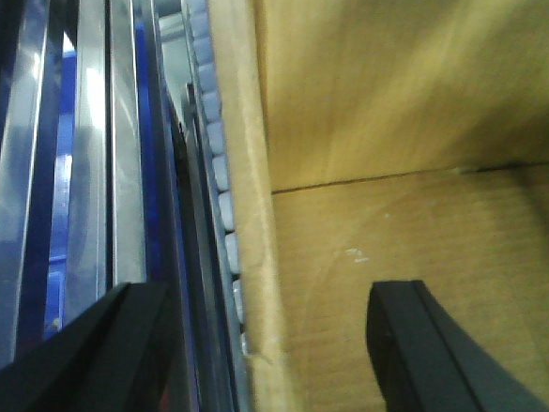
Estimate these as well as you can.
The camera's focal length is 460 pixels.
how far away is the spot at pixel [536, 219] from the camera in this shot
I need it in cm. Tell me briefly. The spot at pixel [536, 219] sits about 32.5 cm away.
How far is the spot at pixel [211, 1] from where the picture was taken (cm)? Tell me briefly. I'd estimate 13.7 cm.
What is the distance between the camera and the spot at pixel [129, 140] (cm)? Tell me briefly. Around 37.3 cm.
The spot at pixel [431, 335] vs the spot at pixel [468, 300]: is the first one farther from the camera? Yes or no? no
